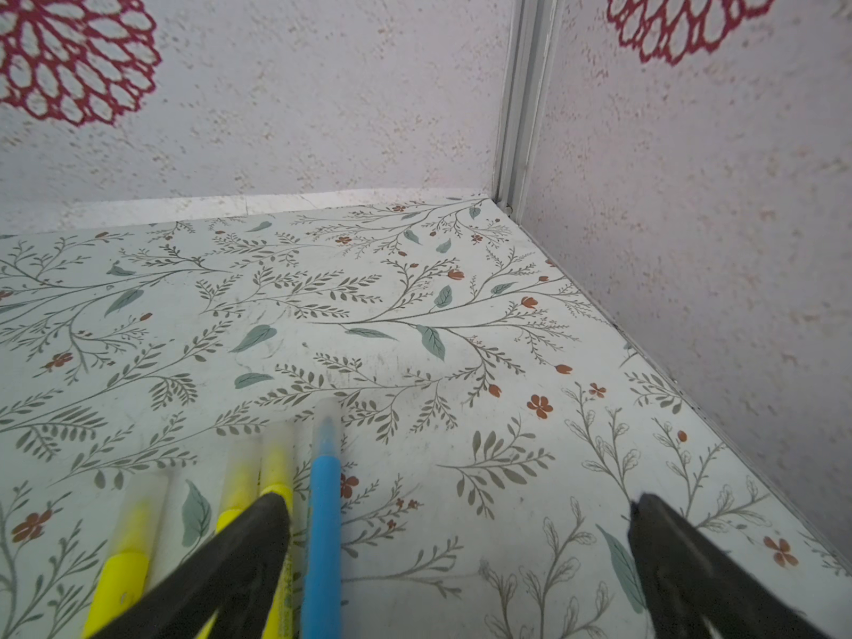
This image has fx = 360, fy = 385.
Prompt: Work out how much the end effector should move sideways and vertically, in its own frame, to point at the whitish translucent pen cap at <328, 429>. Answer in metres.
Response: left 0.080, then down 0.064

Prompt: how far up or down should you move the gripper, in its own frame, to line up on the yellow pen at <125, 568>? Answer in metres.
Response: down 0.067

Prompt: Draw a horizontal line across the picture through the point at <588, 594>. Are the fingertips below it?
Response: no

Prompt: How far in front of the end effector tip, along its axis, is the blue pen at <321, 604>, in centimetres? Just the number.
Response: 1.7

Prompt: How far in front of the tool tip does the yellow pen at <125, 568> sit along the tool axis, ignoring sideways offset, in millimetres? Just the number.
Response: 25

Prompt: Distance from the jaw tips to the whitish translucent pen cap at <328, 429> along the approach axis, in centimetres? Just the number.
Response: 9.7

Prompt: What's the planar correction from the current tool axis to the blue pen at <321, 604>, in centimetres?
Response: left 5.7, then down 7.5

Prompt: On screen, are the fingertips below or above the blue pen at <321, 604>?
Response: above

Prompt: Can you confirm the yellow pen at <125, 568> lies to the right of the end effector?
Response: no

